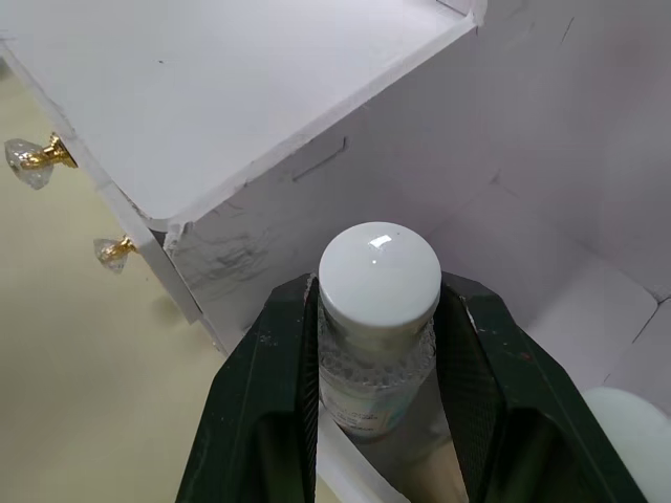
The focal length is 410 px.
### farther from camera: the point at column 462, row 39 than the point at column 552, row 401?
yes

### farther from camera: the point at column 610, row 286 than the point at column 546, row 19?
yes

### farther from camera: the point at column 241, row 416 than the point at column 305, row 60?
no

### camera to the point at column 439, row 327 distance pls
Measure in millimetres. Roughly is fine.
89 millimetres

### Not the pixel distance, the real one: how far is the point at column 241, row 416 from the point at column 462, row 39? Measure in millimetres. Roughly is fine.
109 millimetres

